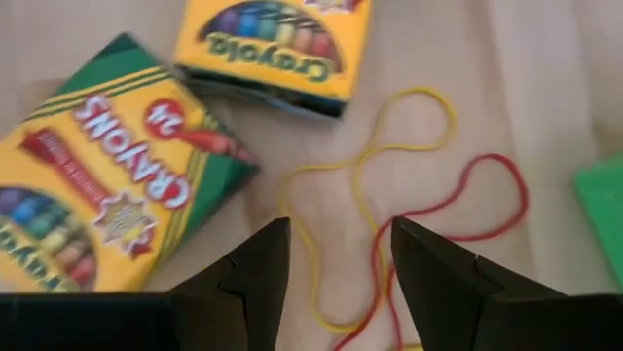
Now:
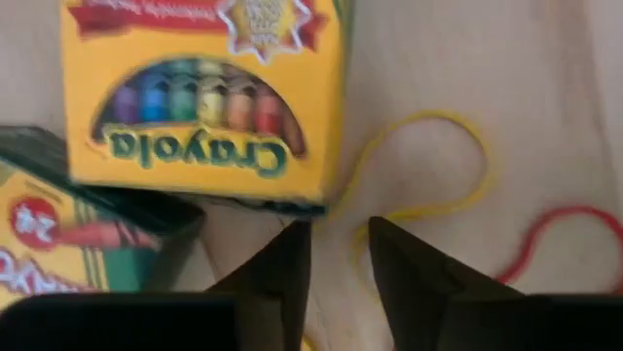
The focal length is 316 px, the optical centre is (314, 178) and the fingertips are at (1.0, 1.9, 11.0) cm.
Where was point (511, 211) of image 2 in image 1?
[454, 153]
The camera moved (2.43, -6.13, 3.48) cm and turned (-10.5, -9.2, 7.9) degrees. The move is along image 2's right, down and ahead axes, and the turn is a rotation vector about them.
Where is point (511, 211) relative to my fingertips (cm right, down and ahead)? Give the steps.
Match in image 1: (454, 153)
Lens distortion: small
With the camera's turn undone = (454, 153) rotated by (10.5, 9.2, -7.9) degrees = (517, 62)
Shift in y = 62 − 211 = -149 px
Pixels from centre = 62 − 178 = -116 px
Depth = (focal length × move down − pixels from centre × move ahead) ÷ shift = (316 × (-6.13) − (-116) × 3.48) ÷ (-149) = (-1937.08 − (-403.68)) ÷ (-149) = -1533.4 ÷ (-149) = 10.3 cm
Right of the camera = (x − centre x) × depth ÷ focal length = (511 − 314) × 10.3 ÷ 316 = 6.4 cm
Down from the camera = (y − centre y) × depth ÷ focal length = (211 − 178) × 10.3 ÷ 316 = 1.1 cm
From the fingertips = (right, down, depth) − fingertips = (6.4, 1.1, 10.3) − (1.0, 1.9, 11.0) = (5.4, -0.8, -0.7) cm
Between the fingers? no
